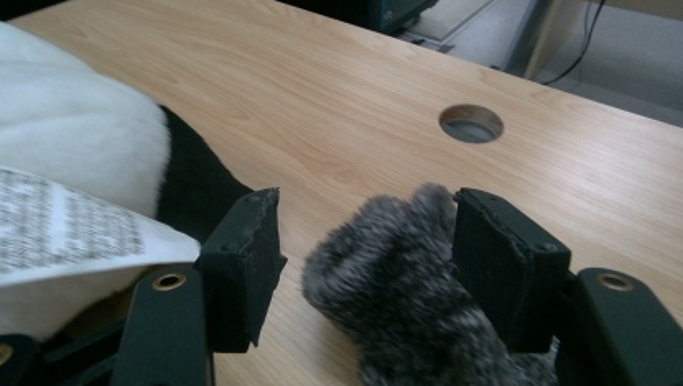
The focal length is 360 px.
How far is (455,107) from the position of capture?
11.70 inches

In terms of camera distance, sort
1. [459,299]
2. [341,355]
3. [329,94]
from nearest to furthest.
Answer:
1. [459,299]
2. [341,355]
3. [329,94]

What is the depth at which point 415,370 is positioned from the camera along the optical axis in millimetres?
142

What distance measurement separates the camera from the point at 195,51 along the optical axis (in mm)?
375

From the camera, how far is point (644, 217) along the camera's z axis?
217 mm

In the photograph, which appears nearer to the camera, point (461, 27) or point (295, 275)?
point (295, 275)

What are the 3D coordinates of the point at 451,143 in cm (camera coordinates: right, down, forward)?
(8.2, -3.7, 26.6)

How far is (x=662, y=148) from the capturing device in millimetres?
256

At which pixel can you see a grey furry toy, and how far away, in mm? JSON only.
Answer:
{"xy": [400, 301], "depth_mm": 131}

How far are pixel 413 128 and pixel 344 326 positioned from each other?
183mm

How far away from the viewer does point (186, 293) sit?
62mm

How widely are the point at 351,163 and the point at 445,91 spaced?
0.119 metres

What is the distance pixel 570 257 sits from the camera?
68 millimetres

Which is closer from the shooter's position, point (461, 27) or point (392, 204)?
point (392, 204)

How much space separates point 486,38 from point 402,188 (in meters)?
1.709

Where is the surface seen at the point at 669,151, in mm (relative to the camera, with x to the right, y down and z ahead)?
(231, -29, 253)

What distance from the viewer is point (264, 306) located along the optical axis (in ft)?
0.266

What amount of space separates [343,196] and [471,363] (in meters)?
0.134
